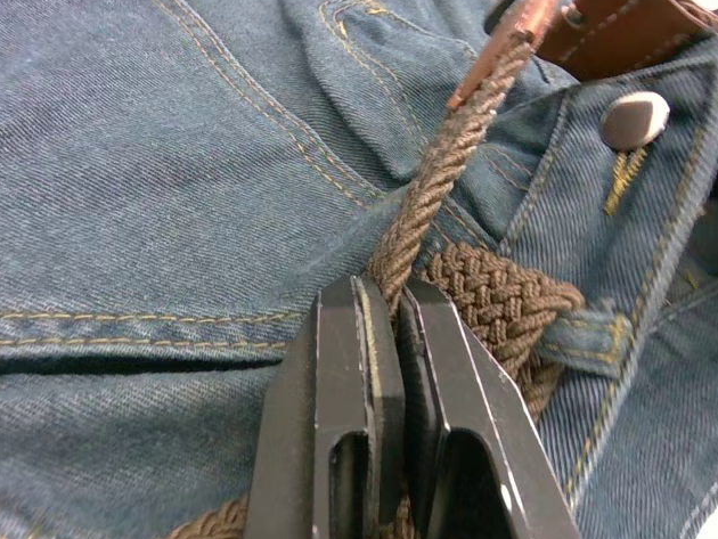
Prompt: Which is nearer in depth, the braided belt located at [488, 295] or the surface at [562, 116]? Tell me briefly.
Response: It looks like the braided belt located at [488, 295] is nearer.

Prompt: Let me know whether the surface at [270, 447] is farther from the camera than 9.9 cm. (yes/no)
Response: No.

Prompt: What's the z-distance of the surface at [119, 457] from the camera? Tell me briefly.
Response: Maybe 7.7 cm.

Prompt: camera to the surface at [532, 215] longer than camera to the surface at [569, 467]? (yes/no)
Response: Yes.

Prompt: What distance separates the surface at [434, 186] from the camera? Tell me briefly.
Response: Estimated at 8.5 cm.

